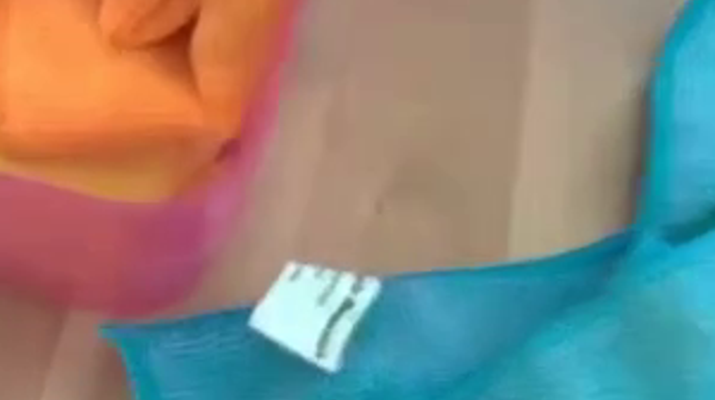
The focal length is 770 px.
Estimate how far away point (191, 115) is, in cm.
14.5
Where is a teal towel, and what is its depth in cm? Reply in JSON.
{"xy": [699, 391], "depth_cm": 14.6}
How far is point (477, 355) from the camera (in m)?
0.169
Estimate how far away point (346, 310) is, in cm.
16.6
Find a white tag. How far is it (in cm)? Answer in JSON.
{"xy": [306, 315], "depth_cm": 16.4}
